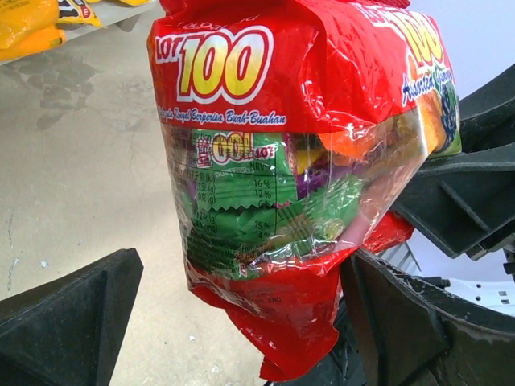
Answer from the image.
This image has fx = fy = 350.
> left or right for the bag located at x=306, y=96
Right, that's it.
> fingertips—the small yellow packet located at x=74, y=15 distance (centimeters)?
That's about 31.1 centimeters.
